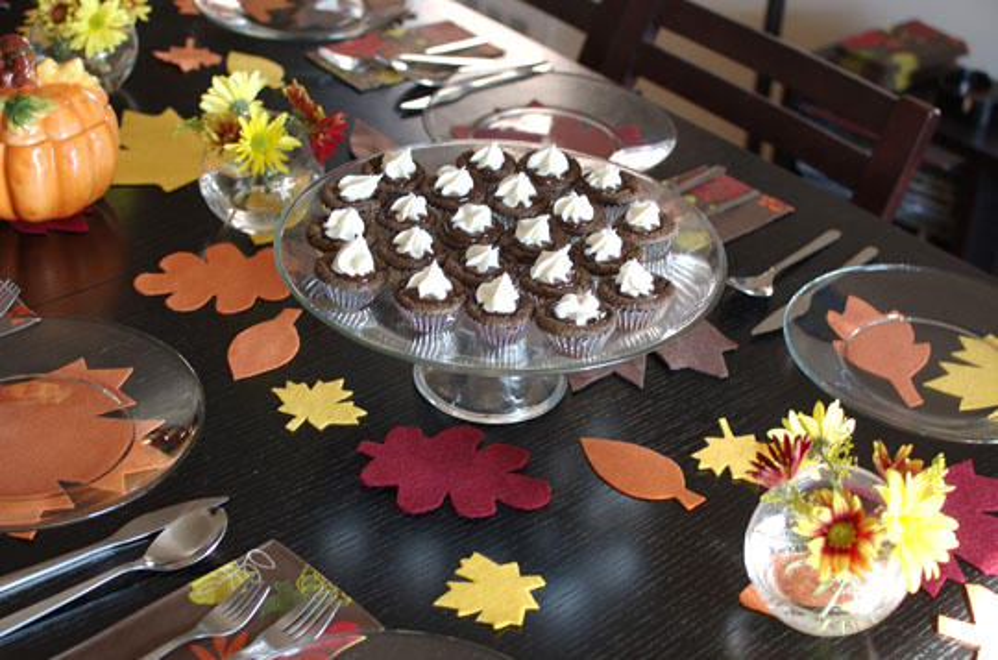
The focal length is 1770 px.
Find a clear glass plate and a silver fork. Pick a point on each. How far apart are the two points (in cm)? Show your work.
Clear glass plate: at (560, 117), depth ≈ 164.5 cm
Silver fork: at (220, 618), depth ≈ 108.0 cm
Difference in the image plane ≈ 43.6 cm
Depth difference = 164.5 - 108.0 = 56.5 cm
Straight-line distance = √(difference in the image plane² + depth difference²) = √(43.6² + 56.5²) = 71.4 cm
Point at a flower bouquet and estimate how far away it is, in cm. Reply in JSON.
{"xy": [841, 525], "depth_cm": 105.8}
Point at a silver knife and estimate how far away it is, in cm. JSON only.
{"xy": [472, 85], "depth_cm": 165.2}
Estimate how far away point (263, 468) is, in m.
1.20
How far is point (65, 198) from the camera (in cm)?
139.3
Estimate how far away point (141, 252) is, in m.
1.40
